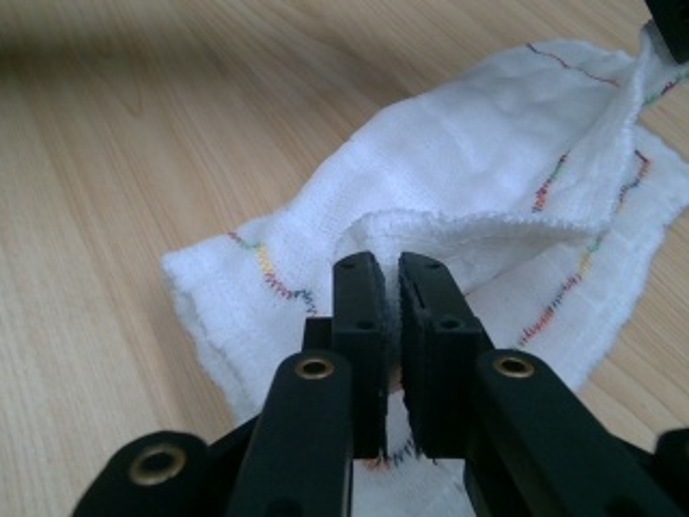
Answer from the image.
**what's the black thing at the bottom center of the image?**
It's the gripper, with two black fingers.

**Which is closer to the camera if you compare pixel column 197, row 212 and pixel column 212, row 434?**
Pixel column 212, row 434.

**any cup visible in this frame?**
no, no cup

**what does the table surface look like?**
It has a light wood grain pattern.

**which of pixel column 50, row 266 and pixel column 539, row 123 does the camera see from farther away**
Pixel column 539, row 123.

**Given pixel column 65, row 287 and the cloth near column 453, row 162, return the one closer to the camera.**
Pixel column 65, row 287.

